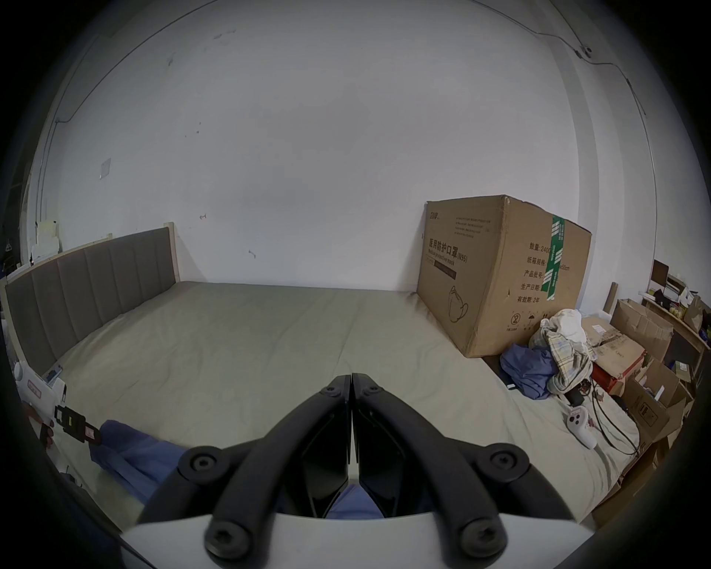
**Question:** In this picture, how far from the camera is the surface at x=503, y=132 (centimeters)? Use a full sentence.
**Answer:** The surface at x=503, y=132 appears at a camera distance of 84.8 cm.

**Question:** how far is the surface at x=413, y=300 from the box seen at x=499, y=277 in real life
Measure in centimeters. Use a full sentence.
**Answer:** A straight line from the box seen at x=499, y=277 to the surface at x=413, y=300 would be 53.5 cm long.

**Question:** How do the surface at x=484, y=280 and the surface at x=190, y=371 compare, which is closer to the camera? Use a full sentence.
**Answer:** Out of the surface at x=484, y=280 and the surface at x=190, y=371, closest to the camera is the surface at x=190, y=371.

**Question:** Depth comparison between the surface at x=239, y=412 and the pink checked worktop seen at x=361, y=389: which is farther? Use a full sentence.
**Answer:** I can't tell, because I don't see any pink checked worktop.

